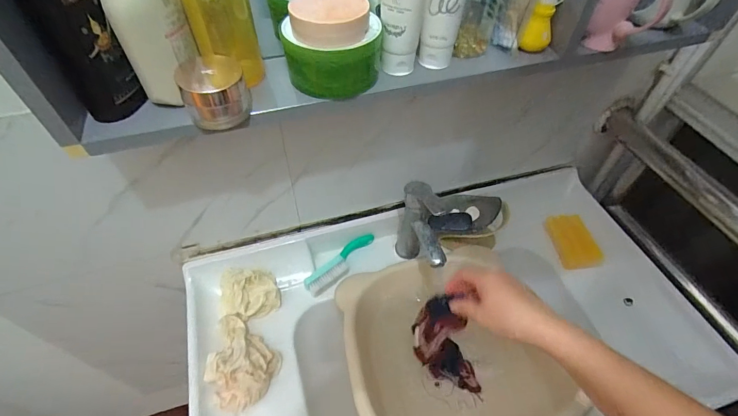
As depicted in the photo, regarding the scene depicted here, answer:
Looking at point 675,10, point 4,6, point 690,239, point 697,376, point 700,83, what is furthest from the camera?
point 690,239

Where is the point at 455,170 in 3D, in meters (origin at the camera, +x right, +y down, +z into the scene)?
(0.160, -0.069, 0.694)

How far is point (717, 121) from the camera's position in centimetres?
63.9

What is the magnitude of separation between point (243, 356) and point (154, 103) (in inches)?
14.23

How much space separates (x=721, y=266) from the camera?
0.719 meters

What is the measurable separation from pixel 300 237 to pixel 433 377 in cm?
33.4

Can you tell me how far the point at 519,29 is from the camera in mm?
431

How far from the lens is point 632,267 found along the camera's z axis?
67.8cm

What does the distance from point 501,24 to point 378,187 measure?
0.336m

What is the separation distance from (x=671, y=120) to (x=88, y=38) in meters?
0.896

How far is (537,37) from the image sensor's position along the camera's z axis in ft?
1.427

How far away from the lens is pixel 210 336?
0.593m

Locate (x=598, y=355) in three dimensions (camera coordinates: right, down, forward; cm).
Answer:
(21.6, 13.8, 35.1)

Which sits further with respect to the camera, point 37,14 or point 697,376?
point 697,376

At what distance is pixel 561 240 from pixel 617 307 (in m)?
0.146

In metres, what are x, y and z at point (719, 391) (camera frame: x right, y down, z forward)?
(0.510, 0.267, 0.544)

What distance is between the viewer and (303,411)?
555 mm

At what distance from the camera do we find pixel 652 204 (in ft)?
2.741

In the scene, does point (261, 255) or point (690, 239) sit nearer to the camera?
point (261, 255)

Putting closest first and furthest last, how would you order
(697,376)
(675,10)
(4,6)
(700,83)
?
(4,6) → (675,10) → (697,376) → (700,83)

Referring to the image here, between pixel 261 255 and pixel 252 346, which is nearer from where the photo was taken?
pixel 252 346

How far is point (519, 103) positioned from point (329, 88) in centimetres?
37.0

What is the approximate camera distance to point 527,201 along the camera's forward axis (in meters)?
0.775
